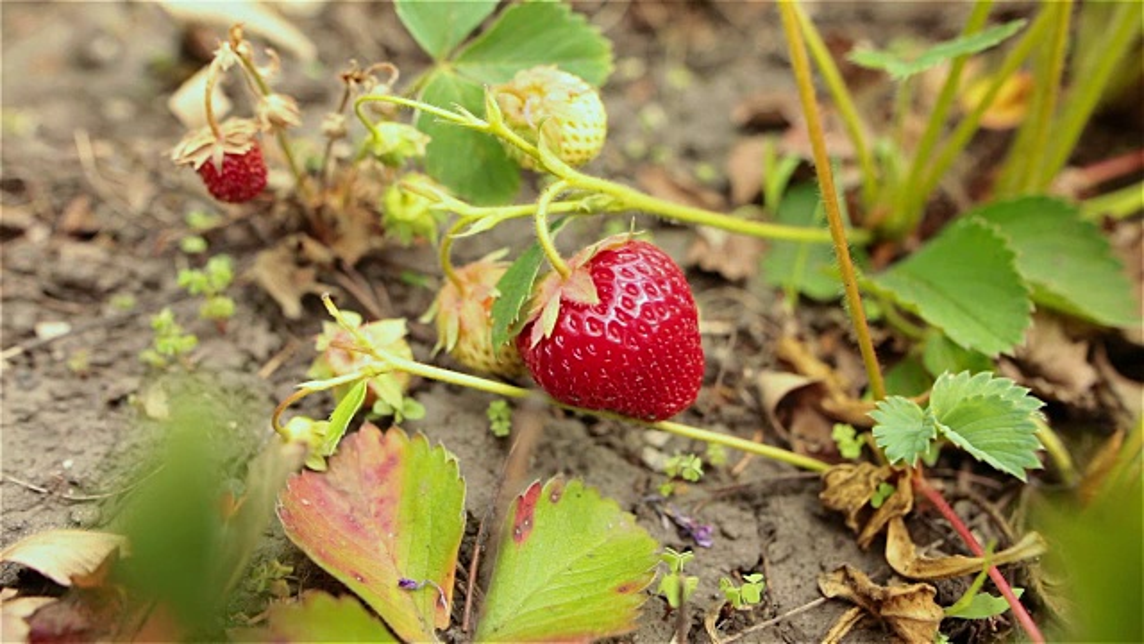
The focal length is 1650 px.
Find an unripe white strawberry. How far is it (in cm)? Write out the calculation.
Position in the image: (474, 319)
Opposite edges: (463, 267), (485, 372)
Apparent size = √((485 − 463)² + (372 − 267)²) = 107 px
True size ≈ 2.0 cm
Depth = focal length × true size ÷ apparent size = 1650 × 2.0 ÷ 107 = 30.8 cm
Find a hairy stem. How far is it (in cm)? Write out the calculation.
Position in the image: (526, 392)
Opposite edges: (295, 392), (826, 467)
Apparent size = √((826 − 295)² + (467 − 392)²) = 536 px
True size ≈ 9.3 cm
Depth = focal length × true size ÷ apparent size = 1650 × 9.3 ÷ 536 = 28.6 cm
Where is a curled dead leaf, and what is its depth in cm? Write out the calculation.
Position in the image: (953, 562)
Opposite edges: (887, 555), (1048, 550)
Apparent size = √((1048 − 887)² + (555 − 550)²) = 161 px
True size ≈ 2.9 cm
Depth = focal length × true size ÷ apparent size = 1650 × 2.9 ÷ 161 = 29.7 cm
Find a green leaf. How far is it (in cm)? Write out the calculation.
Position in the image: (933, 52)
Opposite edges: (853, 61), (1023, 25)
Apparent size = √((1023 − 853)² + (61 − 25)²) = 174 px
True size ≈ 3.3 cm
Depth = focal length × true size ÷ apparent size = 1650 × 3.3 ÷ 174 = 31.3 cm
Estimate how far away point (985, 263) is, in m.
0.326
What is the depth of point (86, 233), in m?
0.353
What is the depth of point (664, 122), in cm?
40.8
